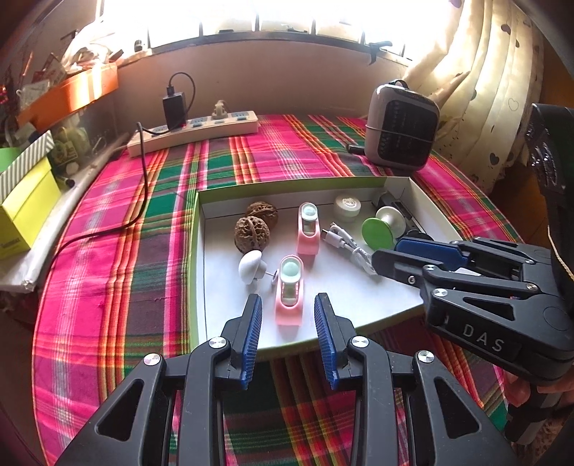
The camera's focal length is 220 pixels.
- Tell me if point [340, 418] is farther away than the plaid cloth @ [126, 286].
(1) Yes
(2) No
- (2) No
- Tell me if the white knob @ [251, 267] is farther away than the green spool @ [376, 233].
(1) Yes
(2) No
- (2) No
- Tell me if the box @ [422, 206] is farther away than the pink clip @ [289, 292].
(1) Yes
(2) No
- (1) Yes
- Tell me if point [339, 137] is farther away than the white tray @ [358, 304].
(1) No
(2) Yes
- (2) Yes
- Tell me if point [128, 283] is farther away than point [210, 143].
(1) Yes
(2) No
- (2) No
- Tell me if point [262, 65] is farther away than point [181, 119].
(1) Yes
(2) No
- (1) Yes
- Let me check the distance from the green spool @ [376, 233] to the white knob @ [251, 267].
(1) 110 mm
(2) 217 mm
- (1) 110 mm
